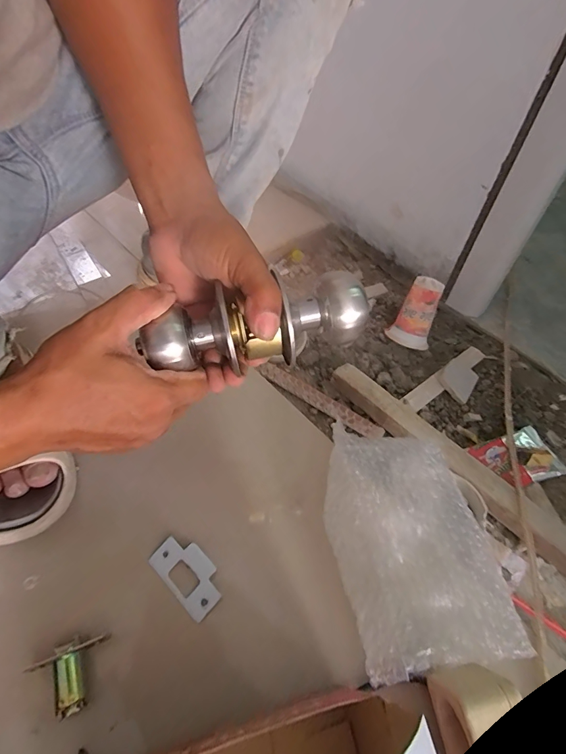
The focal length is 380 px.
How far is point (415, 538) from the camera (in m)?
0.30
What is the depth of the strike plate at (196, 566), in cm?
33.5
